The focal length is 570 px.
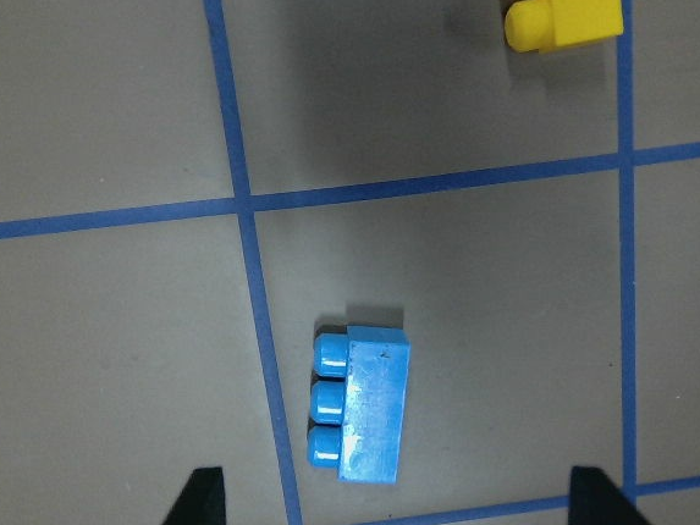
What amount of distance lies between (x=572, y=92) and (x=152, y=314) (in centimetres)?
28.8

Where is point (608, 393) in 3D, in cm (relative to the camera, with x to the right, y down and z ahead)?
(17.4, 8.8, 37.8)

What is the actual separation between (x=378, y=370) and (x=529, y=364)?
107 millimetres

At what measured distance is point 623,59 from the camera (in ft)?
1.098

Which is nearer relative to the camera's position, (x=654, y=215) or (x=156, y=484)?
(x=654, y=215)

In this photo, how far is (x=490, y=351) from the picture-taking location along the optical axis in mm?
367

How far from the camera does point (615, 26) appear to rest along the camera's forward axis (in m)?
0.302

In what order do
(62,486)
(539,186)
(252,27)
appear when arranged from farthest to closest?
(62,486)
(539,186)
(252,27)

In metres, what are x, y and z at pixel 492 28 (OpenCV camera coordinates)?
(0.082, -0.135, 0.329)

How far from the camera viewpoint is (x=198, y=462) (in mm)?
376

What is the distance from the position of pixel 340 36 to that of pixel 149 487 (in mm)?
313

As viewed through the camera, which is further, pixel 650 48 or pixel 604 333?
pixel 604 333

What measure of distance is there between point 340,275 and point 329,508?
0.542 ft

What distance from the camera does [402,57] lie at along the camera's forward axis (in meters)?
0.330

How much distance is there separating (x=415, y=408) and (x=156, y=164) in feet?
0.734

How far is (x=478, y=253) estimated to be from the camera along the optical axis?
35.4 centimetres

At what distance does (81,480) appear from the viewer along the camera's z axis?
37.5 cm

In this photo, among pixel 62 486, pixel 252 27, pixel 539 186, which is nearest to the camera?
pixel 252 27

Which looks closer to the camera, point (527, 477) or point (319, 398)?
point (319, 398)

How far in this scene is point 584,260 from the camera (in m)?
0.358

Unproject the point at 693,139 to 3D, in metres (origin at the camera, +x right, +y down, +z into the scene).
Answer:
(0.211, -0.075, 0.346)

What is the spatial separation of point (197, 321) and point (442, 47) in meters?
0.222

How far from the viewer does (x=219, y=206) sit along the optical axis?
34.2 centimetres
